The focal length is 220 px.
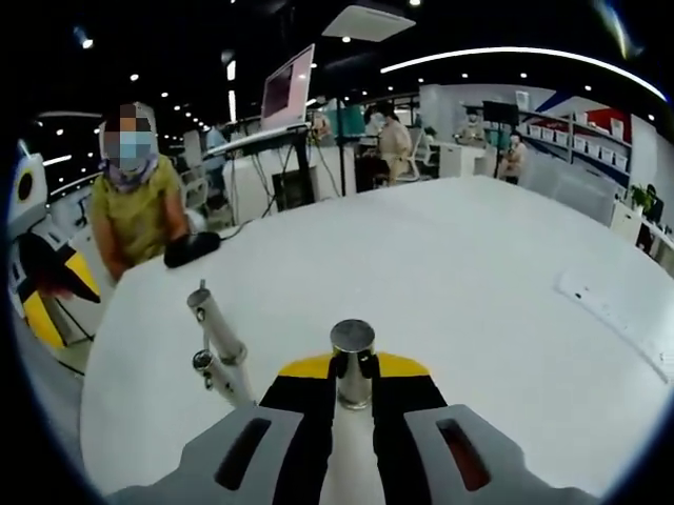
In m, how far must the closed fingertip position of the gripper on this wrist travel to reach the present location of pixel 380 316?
0.072

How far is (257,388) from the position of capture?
13.2 cm

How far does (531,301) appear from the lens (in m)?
0.180

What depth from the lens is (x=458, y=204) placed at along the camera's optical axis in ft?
1.451

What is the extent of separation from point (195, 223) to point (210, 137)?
2515mm

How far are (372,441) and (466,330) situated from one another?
0.391 ft

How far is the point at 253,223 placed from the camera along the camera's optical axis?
40.8 cm

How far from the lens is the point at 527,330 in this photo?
150 millimetres

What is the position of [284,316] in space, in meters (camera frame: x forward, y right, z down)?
(0.199, -0.060, 0.056)

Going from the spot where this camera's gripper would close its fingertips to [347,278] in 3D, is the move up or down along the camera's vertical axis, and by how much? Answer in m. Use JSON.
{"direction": "up", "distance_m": 0.038}

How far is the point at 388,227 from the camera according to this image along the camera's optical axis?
0.351m

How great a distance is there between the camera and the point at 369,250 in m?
0.292

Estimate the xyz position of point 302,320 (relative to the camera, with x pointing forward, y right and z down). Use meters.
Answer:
(0.193, -0.041, 0.058)

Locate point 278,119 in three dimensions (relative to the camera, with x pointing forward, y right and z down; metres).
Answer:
(0.560, -0.212, -0.417)

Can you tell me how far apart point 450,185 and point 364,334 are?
24.56 inches

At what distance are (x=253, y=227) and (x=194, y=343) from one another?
26.5 cm

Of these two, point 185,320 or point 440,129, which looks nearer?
point 185,320

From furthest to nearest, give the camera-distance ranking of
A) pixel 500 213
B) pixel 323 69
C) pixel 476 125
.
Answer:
pixel 476 125 → pixel 323 69 → pixel 500 213

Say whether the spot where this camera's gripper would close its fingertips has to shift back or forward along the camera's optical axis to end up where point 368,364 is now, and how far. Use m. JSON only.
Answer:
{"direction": "back", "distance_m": 0.030}

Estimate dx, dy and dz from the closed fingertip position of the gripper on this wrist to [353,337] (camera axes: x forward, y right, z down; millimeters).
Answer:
(-27, -2, -25)

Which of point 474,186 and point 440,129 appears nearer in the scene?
point 474,186

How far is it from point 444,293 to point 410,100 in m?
5.517

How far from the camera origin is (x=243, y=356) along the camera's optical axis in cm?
15.3

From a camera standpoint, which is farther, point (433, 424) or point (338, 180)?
point (338, 180)

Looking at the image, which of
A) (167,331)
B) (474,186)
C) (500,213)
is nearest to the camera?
(167,331)

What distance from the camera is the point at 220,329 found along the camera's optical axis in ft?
0.431
